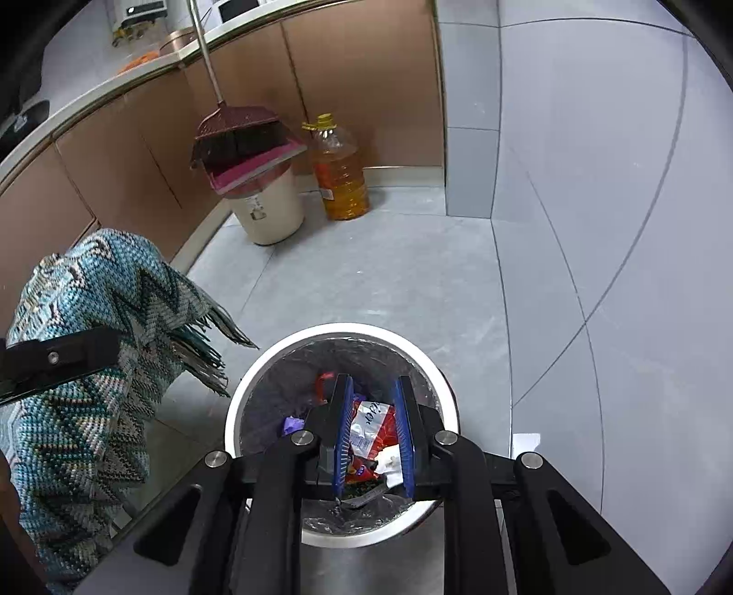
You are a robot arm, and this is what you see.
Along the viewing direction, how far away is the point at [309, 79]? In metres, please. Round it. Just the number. 0.66
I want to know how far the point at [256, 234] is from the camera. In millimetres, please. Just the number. 835
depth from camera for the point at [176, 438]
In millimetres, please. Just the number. 506
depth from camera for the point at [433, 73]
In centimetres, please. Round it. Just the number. 60
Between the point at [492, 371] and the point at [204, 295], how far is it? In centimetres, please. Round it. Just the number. 53
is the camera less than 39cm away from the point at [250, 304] no
